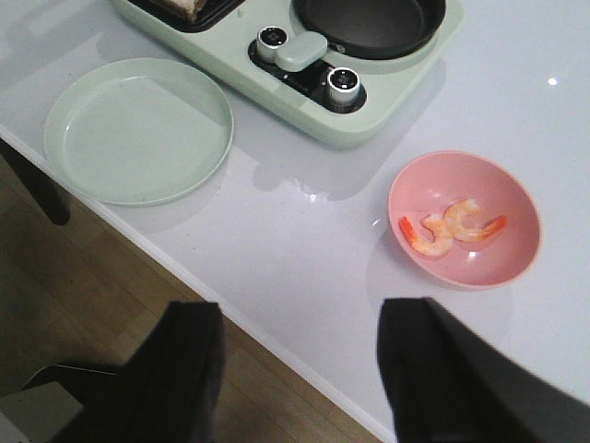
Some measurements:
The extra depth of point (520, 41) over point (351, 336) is 8 inches.
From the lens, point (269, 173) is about 18 inches away.
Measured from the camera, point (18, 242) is 48 inches away.
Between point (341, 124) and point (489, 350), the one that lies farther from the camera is point (341, 124).
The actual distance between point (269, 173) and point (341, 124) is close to 4 inches.
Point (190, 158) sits 18 inches from the camera.
